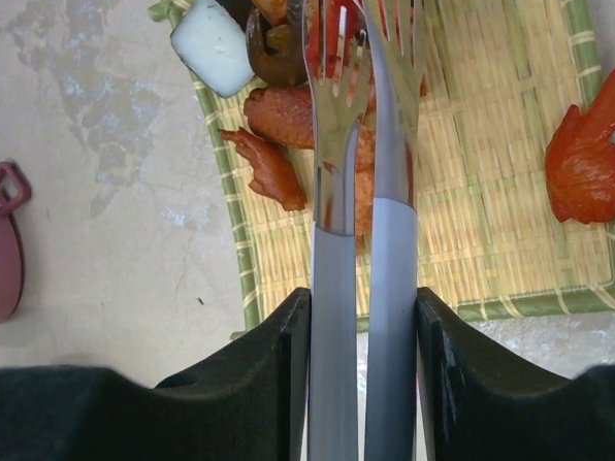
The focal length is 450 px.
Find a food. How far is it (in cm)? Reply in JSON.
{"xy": [274, 184], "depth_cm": 24.6}
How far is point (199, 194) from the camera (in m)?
0.299
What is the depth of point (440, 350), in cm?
9.7
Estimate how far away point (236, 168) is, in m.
0.272
